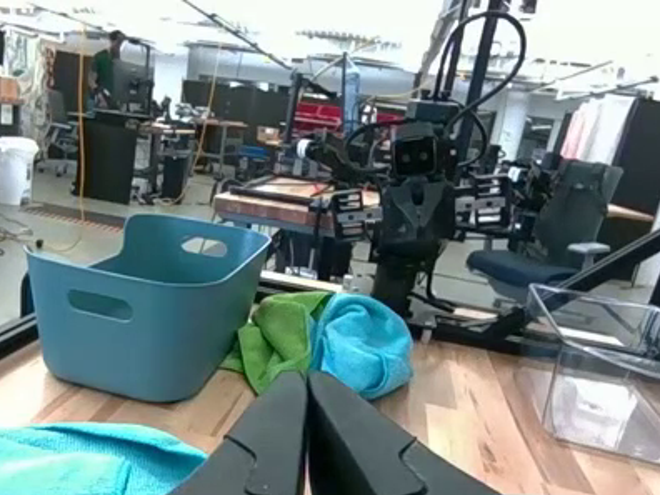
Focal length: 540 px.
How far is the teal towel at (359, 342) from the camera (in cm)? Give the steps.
Actual size ≈ 10.9 cm
Edge pixels: (319, 320), (410, 371)
Size in pixels = √((410 − 319)² + (371 − 320)²) = 104 px
Depth = focal length × actual size ÷ size in pixels = 540 × 10.9 ÷ 104 = 56.6 cm
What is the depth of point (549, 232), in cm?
300.7
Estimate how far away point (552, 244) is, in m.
2.980
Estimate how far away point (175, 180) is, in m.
5.562
